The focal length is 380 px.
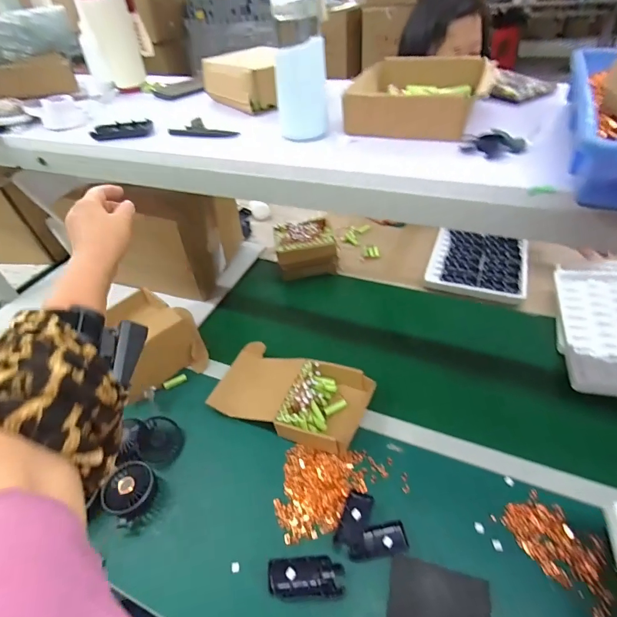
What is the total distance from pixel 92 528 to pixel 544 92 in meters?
1.00

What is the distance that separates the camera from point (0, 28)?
77.5cm

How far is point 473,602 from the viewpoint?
1.709 ft

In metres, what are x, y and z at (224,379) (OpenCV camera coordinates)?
(-0.181, 0.153, 0.818)

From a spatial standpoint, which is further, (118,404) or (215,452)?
(215,452)

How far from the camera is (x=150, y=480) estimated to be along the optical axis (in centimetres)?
67.7

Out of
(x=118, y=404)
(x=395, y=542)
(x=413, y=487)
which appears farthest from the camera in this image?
(x=413, y=487)

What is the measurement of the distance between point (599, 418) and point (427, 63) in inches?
27.82

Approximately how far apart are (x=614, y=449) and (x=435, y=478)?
336mm

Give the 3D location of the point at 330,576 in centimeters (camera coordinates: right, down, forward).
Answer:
(3.3, 40.3, 57.1)

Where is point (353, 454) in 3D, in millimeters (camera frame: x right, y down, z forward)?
(85, 275, 712)

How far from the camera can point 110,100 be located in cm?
76.9

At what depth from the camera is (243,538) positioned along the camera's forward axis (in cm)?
63.1

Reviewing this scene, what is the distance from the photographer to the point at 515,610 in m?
0.53

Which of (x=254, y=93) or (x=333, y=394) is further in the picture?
(x=333, y=394)

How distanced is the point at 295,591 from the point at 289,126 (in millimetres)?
678

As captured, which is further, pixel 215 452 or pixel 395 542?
pixel 215 452

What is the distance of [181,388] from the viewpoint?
0.85m

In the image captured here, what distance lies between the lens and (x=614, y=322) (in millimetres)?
811

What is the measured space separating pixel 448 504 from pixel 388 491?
0.329ft

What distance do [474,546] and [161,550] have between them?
1.660ft

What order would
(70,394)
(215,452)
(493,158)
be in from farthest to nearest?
(215,452) > (493,158) > (70,394)

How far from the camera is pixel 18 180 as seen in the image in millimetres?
1024
